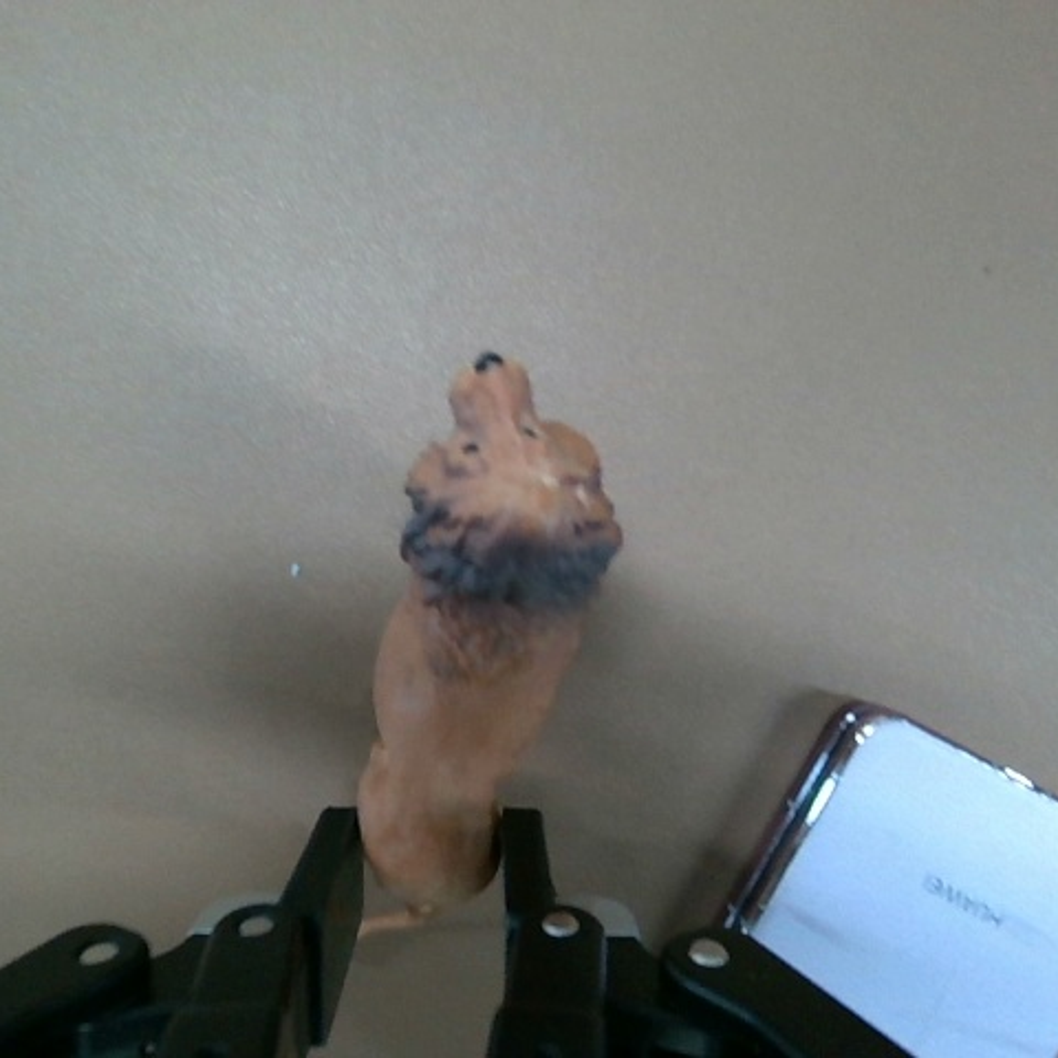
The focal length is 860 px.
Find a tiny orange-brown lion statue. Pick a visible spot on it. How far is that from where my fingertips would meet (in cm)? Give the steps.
Where the fingertips would meet: at (429, 861), depth ≈ 16.4 cm
Tiny orange-brown lion statue: at (512, 538), depth ≈ 11.2 cm
Forward = object depth - fingertip depth = 11.2 - 16.4 = -5.2 cm
Right of the fingertips ≈ 1.4 cm
Down from the fingertips ≈ -6.2 cm
Straight-line distance = √(forward² + right² + down²) = √((-5.2)² + 1.4² + (-6.2)²) = 8.2 cm
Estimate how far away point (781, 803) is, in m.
0.20
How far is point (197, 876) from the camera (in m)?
0.19
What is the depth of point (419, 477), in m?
0.12
